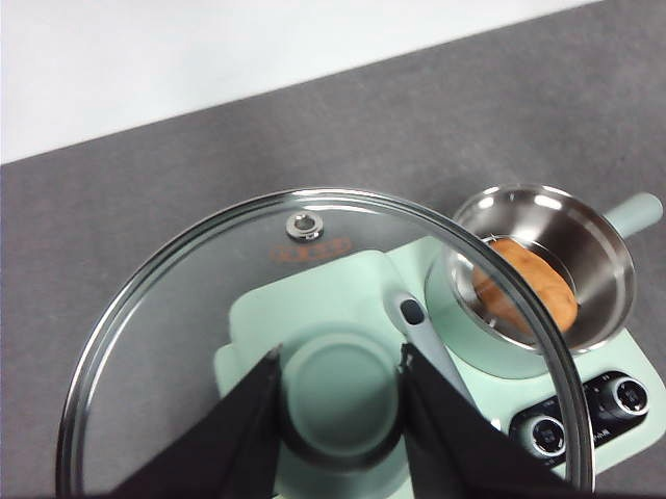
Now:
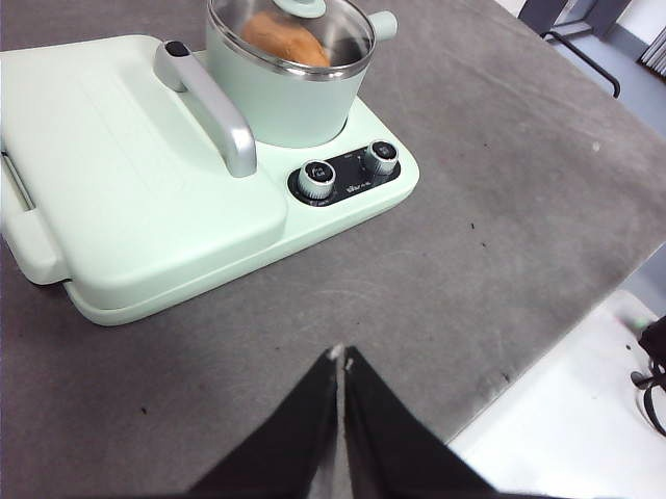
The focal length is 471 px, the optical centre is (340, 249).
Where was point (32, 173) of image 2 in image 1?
hidden
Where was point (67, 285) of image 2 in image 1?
out of view
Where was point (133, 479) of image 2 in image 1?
out of view
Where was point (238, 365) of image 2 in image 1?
out of view
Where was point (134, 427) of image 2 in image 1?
out of view
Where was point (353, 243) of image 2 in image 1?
hidden
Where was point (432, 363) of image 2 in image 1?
out of view
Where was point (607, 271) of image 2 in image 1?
out of view
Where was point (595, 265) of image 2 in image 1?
out of view
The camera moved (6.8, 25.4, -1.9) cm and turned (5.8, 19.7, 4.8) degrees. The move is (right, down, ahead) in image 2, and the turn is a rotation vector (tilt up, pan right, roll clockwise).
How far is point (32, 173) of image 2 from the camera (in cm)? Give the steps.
Same point in image 1: hidden, so can't triangulate
Depth by eye ≈ 33.4 cm
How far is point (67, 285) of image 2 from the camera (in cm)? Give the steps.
Same point in image 1: out of view, so can't triangulate
Depth by eye ≈ 32.9 cm
